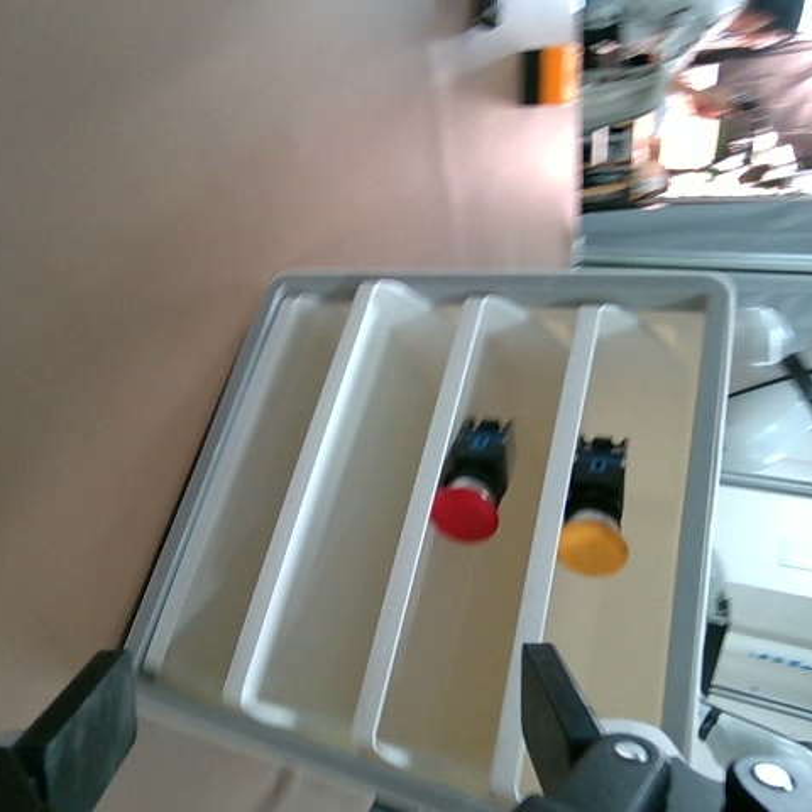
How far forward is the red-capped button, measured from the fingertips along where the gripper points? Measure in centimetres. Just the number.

18.3

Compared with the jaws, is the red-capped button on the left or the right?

right

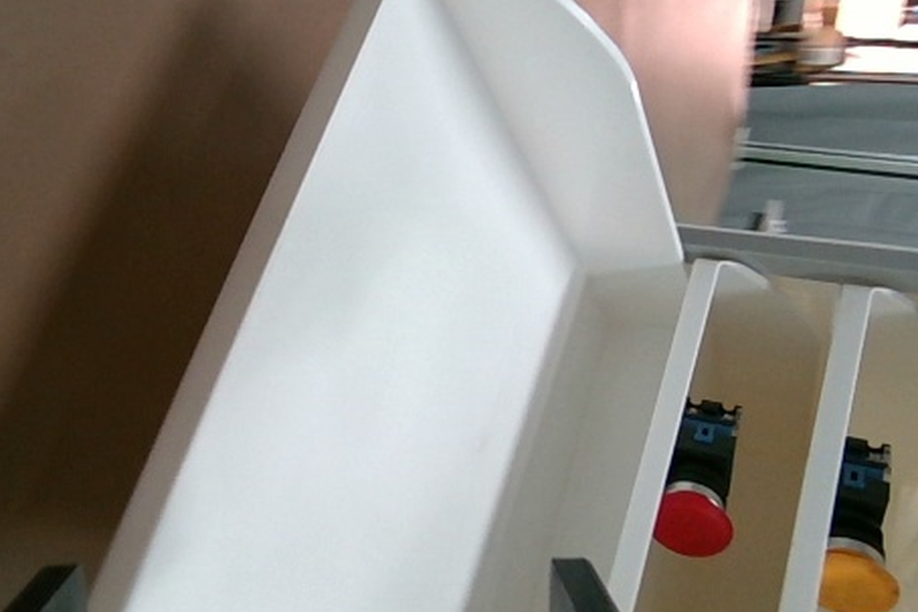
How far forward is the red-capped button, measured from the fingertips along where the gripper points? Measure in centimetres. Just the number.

18.2

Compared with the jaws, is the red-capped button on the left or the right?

right

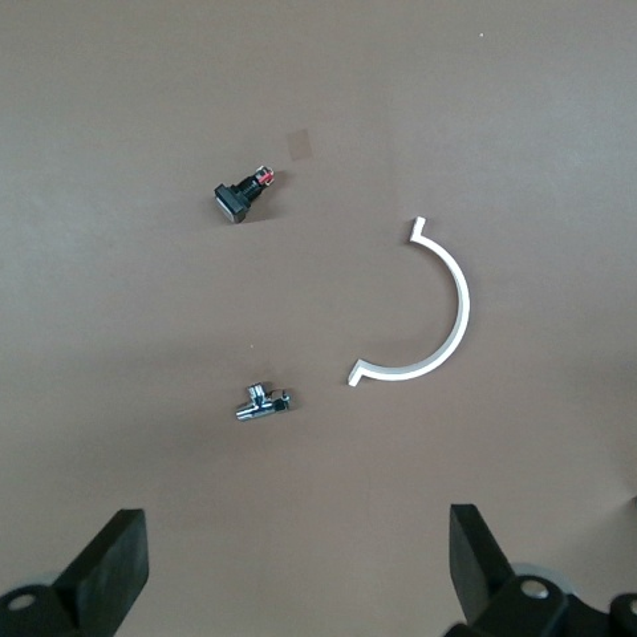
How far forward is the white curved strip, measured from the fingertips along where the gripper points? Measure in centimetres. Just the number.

39.9

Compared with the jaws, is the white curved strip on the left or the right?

right

